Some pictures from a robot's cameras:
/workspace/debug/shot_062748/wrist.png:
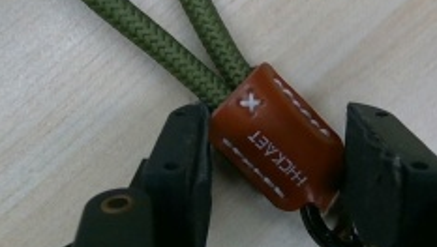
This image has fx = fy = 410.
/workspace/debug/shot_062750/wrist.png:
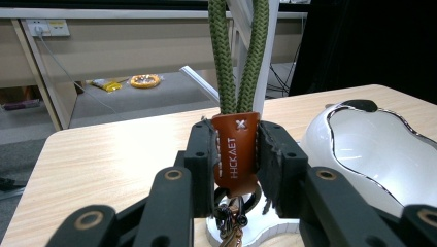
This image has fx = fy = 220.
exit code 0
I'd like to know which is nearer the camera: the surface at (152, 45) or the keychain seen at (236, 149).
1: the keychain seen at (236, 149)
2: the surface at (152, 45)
1
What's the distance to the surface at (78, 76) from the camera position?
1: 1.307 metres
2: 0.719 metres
1
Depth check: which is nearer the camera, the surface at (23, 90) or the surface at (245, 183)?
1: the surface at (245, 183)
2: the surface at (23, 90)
1
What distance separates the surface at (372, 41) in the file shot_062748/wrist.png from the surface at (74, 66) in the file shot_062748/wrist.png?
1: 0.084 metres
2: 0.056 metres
1
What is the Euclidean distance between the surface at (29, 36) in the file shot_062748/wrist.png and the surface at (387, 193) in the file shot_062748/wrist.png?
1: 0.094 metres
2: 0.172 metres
1
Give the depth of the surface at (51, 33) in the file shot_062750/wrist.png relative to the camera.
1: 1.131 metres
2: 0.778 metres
1
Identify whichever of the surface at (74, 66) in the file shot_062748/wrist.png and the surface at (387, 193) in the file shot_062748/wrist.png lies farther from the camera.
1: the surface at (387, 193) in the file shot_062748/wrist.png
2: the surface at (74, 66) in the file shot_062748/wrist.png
2
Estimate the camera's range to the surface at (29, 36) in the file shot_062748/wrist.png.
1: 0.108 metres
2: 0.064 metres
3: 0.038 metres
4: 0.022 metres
1
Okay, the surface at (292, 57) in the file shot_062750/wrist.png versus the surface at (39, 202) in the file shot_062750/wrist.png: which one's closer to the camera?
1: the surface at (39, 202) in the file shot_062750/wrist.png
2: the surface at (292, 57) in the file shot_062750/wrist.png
1
